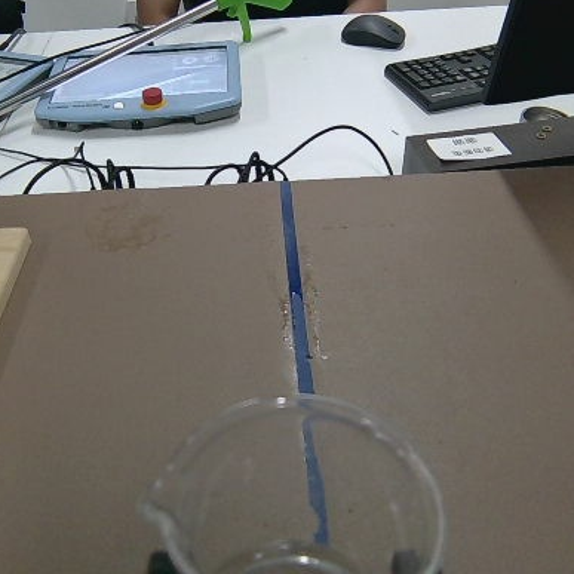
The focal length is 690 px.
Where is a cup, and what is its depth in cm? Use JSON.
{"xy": [307, 488], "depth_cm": 37.4}
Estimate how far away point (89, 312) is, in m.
0.542
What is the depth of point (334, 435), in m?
0.411
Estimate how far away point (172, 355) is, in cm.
50.2
